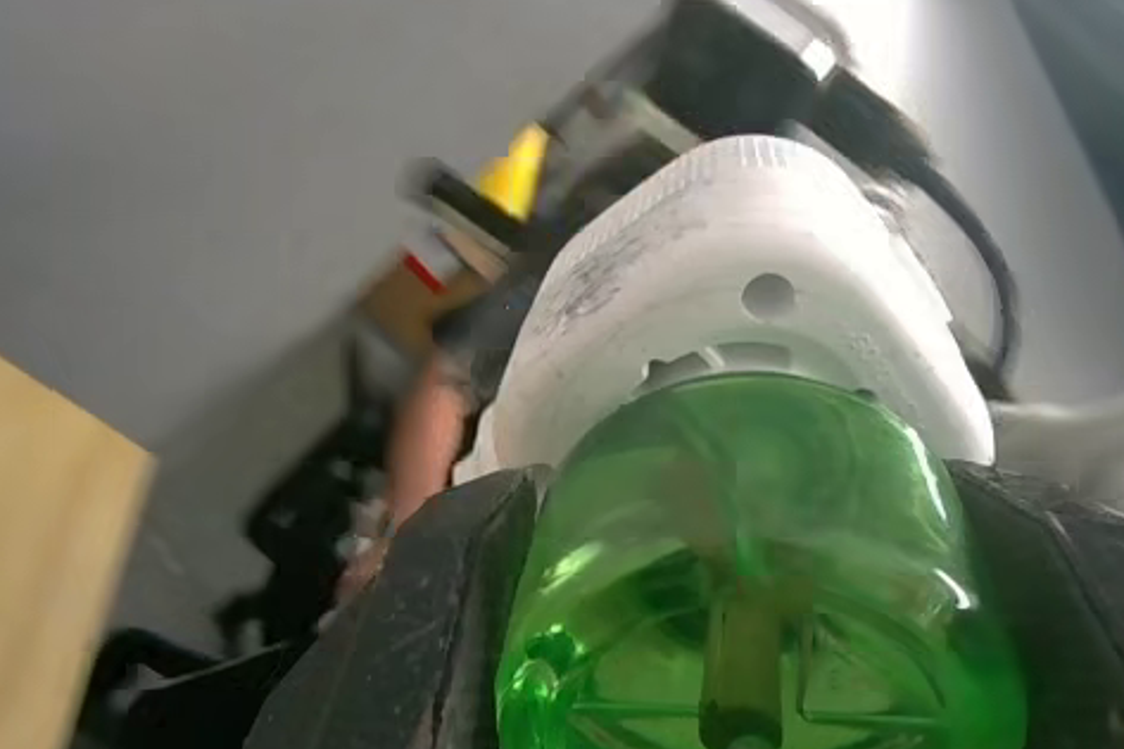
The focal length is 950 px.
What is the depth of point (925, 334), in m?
0.107
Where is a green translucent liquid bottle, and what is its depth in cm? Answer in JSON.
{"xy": [763, 697], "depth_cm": 7.6}
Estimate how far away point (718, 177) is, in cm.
12.4
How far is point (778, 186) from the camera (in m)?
0.123
